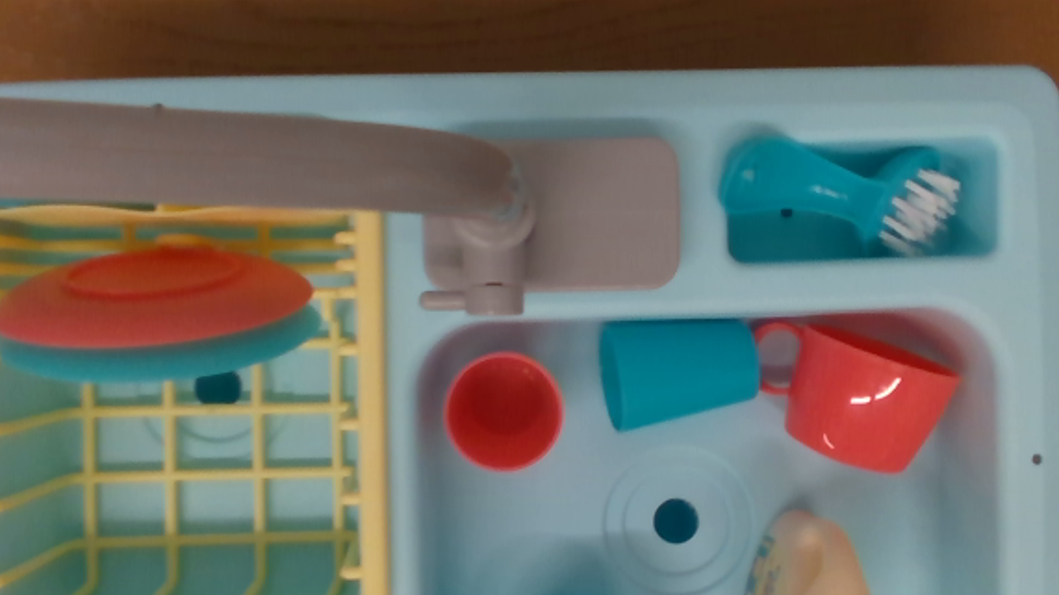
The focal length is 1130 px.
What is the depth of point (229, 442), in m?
0.435
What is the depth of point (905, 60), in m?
0.476
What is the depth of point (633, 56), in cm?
47.4
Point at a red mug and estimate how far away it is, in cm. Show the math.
Pixel: (865, 392)
Opposite edges: (828, 456), (867, 340)
Apparent span = sqrt((867 - 828)^2 + (456 - 340)^2) = 122 px
Real span: about 4.4 cm
Depth = focal length * real span / apparent span = 1130 * 4.4 / 122 = 40.8 cm
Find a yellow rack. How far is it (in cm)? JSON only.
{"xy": [165, 455], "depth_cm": 43.0}
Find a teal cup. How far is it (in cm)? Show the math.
Pixel: (679, 369)
Opposite edges: (602, 379), (755, 349)
Apparent span = sqrt((755 - 602)^2 + (379 - 349)^2) = 156 px
Real span: about 5.7 cm
Depth = focal length * real span / apparent span = 1130 * 5.7 / 156 = 41.3 cm
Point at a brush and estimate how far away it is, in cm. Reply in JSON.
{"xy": [852, 197], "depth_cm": 39.0}
